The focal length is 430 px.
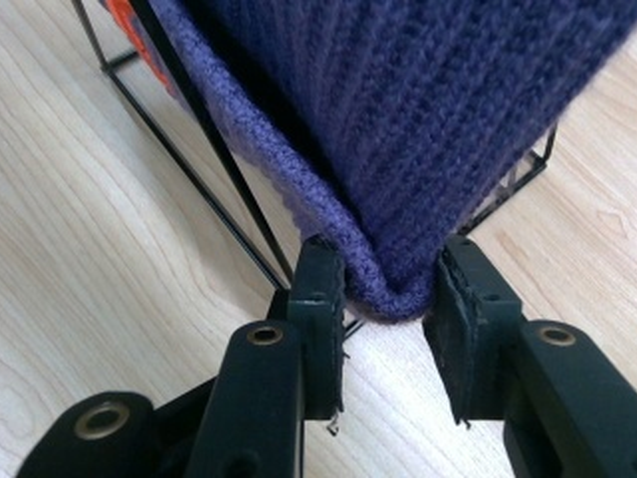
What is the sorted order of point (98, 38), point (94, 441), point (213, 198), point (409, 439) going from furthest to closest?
point (98, 38), point (213, 198), point (409, 439), point (94, 441)

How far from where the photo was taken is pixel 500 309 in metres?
0.065

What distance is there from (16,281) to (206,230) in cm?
8.6

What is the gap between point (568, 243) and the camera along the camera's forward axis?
0.223 m

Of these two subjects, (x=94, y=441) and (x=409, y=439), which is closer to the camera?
(x=94, y=441)

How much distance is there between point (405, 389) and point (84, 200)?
0.179 meters

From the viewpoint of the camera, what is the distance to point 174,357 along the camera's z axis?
199 mm

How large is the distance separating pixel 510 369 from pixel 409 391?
0.478 ft

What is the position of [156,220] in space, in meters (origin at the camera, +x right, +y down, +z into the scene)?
(-0.079, -0.009, 0.217)

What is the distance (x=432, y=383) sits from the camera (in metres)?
0.200

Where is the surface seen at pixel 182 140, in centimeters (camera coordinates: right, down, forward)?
(-7.0, -5.1, 22.9)

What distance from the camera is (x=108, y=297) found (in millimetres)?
206

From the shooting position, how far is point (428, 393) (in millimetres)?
199

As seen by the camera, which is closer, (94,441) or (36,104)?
(94,441)

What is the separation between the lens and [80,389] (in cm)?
19.4

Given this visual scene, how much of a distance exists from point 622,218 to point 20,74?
33.3cm

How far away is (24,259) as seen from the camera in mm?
209
